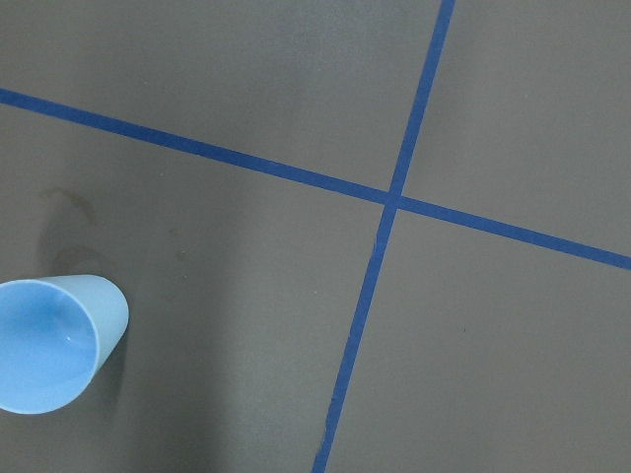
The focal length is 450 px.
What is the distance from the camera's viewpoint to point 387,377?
0.355 meters

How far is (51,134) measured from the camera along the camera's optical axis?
0.323 metres

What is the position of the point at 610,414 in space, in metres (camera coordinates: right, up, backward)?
(0.242, -0.148, -0.372)

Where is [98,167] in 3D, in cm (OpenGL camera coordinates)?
(-15.7, 4.9, -32.7)

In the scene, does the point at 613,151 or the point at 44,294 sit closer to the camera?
the point at 44,294

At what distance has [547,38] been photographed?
0.344 metres

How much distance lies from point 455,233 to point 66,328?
0.297 m

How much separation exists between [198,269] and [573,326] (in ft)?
0.977

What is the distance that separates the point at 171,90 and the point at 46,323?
18.9 cm

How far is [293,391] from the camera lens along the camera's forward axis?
0.350 m

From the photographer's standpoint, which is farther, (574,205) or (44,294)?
(574,205)

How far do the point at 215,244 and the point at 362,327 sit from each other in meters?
0.128

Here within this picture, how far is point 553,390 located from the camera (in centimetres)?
36.6

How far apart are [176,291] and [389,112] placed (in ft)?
0.679

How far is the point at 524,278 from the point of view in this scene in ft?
1.171

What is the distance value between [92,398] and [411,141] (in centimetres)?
30.7

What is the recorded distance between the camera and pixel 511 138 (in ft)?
1.140

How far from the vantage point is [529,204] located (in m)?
0.352

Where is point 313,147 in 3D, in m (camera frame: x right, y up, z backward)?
(-0.002, 0.065, -0.337)

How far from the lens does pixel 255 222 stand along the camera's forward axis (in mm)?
338

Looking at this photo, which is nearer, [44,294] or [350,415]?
[44,294]
